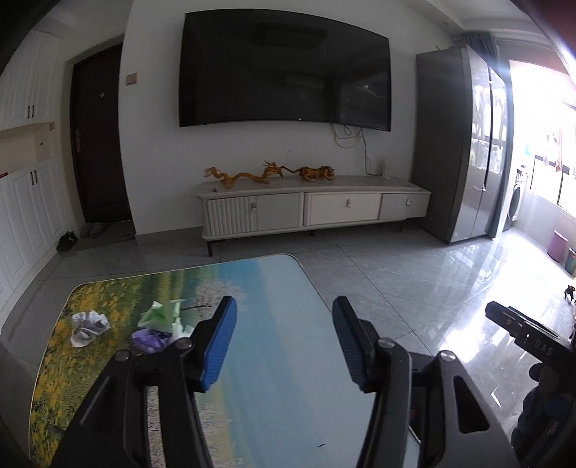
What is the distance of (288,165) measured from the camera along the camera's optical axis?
148.7 cm

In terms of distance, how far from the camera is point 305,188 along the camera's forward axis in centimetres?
132.0

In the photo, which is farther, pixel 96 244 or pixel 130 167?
pixel 96 244

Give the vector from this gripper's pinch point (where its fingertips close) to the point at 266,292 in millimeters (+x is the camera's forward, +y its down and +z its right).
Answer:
(270, 58, -34)

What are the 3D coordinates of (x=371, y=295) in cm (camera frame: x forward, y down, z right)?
(104.7, 27.1, 44.3)

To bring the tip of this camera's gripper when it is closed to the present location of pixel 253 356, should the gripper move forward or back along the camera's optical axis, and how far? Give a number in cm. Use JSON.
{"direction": "forward", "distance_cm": 15.0}

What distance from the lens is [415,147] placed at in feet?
5.473

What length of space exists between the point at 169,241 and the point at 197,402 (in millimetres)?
1540

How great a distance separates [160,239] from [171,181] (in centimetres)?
46.3

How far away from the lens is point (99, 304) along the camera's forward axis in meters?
0.331

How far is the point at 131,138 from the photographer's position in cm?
111.9

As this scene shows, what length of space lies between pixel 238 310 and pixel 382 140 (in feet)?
5.920

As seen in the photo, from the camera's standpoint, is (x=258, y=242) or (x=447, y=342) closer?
(x=447, y=342)

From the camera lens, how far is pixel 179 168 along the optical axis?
130.6 centimetres

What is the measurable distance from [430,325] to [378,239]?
2.852ft

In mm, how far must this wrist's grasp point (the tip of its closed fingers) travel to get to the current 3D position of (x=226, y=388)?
197

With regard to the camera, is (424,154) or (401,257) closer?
(401,257)

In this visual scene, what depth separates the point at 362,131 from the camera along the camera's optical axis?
150.6cm

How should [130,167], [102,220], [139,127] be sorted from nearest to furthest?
1. [139,127]
2. [130,167]
3. [102,220]

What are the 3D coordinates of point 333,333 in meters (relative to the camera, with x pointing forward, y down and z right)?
(0.316, 0.140, 0.074)

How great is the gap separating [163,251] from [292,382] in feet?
4.724

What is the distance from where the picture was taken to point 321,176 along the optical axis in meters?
1.468

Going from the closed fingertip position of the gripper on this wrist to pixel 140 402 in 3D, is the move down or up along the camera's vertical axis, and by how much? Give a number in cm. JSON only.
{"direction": "down", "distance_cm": 2.4}

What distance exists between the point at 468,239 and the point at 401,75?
1.676 m

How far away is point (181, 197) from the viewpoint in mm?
1405

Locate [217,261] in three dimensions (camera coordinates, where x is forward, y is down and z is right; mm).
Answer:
(1304, 115, -410)

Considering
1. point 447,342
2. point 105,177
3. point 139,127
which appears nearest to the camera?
point 447,342
